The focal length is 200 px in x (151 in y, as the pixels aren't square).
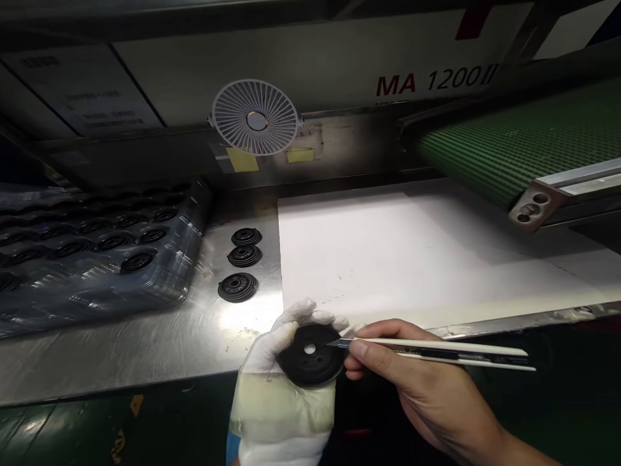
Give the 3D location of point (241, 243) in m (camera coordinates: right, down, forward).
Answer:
(-0.146, 0.029, 0.428)

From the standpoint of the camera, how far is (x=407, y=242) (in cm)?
40.5

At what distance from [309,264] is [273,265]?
2.74 inches

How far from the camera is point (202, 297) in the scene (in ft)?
1.152

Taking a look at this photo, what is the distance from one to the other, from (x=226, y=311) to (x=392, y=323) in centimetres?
25.0

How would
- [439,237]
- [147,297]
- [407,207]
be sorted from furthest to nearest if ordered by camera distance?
[407,207] → [439,237] → [147,297]

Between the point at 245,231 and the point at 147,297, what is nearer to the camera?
the point at 147,297

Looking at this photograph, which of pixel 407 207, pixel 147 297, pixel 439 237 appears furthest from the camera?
pixel 407 207

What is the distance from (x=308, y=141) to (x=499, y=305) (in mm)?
584

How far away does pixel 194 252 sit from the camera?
416mm

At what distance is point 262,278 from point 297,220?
198 millimetres

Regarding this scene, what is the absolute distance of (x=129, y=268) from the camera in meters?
0.331

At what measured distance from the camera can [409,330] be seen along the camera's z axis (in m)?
0.190

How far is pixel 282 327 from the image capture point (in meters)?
0.193

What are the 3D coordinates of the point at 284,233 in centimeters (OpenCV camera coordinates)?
(-5.8, 0.1, 45.3)

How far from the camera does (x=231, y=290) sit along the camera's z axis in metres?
0.329

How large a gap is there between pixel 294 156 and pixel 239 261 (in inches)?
15.69

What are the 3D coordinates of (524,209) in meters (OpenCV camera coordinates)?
(0.246, -0.035, 0.230)

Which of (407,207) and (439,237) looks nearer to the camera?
(439,237)

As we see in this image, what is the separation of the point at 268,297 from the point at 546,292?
16.58 inches

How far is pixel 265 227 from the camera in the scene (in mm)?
479

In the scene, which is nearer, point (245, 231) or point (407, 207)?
point (245, 231)

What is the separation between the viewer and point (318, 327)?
21.8cm
